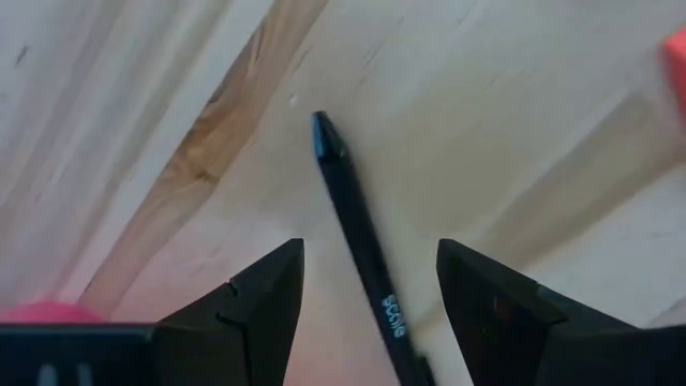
The black pen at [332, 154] lies roughly 1.4in from the fingertips.
